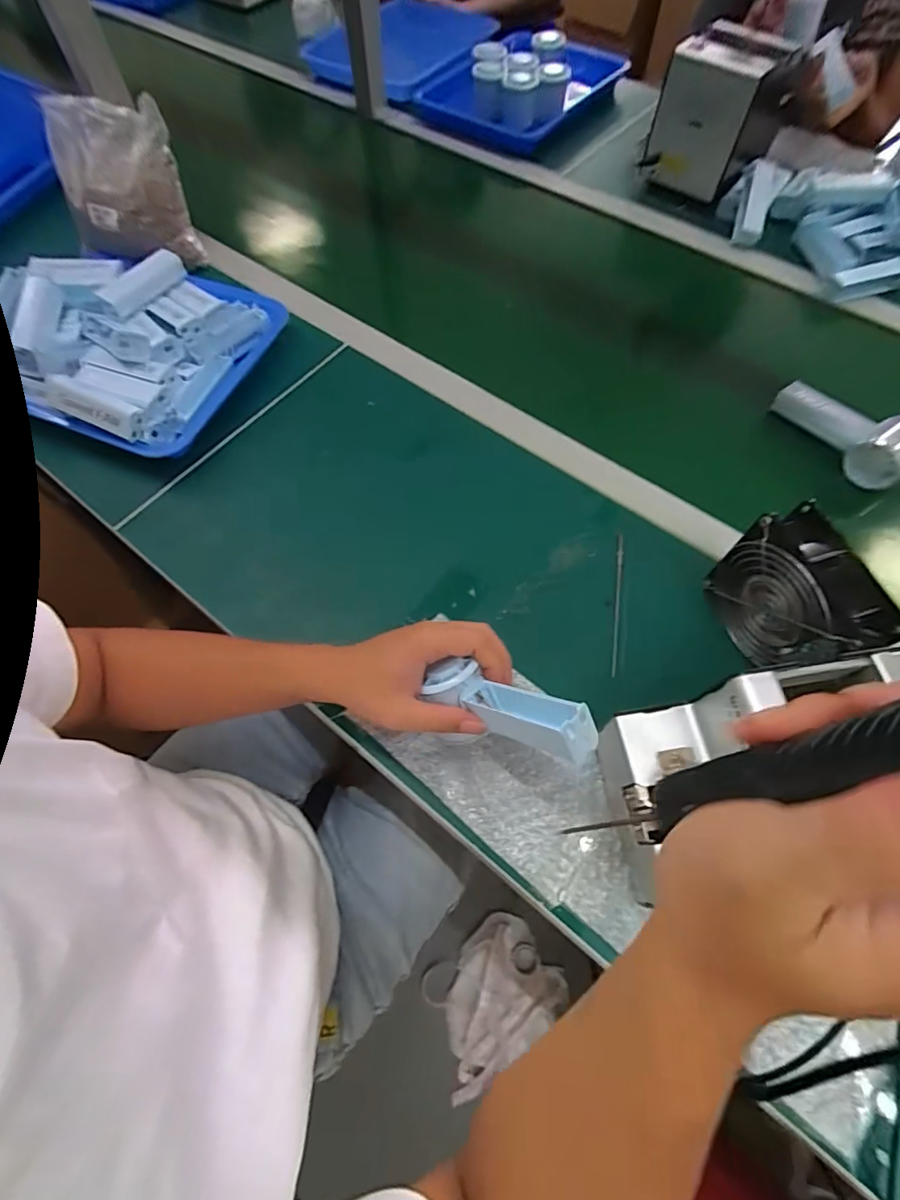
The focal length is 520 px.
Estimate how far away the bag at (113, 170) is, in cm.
67.0
